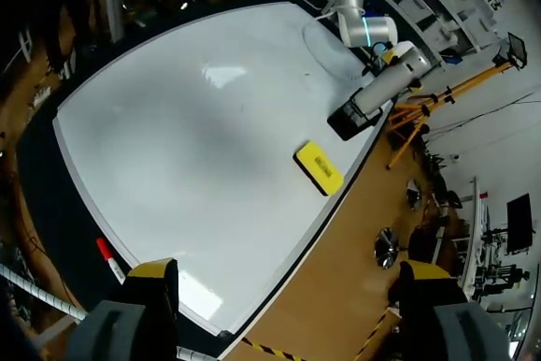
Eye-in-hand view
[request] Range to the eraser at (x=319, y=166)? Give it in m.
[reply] I'd estimate 0.381 m.
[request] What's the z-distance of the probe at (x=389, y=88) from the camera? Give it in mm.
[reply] 302 mm, roughly.
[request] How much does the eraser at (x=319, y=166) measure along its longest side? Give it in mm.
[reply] About 113 mm, I think.
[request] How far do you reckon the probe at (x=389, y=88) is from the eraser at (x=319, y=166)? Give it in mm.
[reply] Around 205 mm.
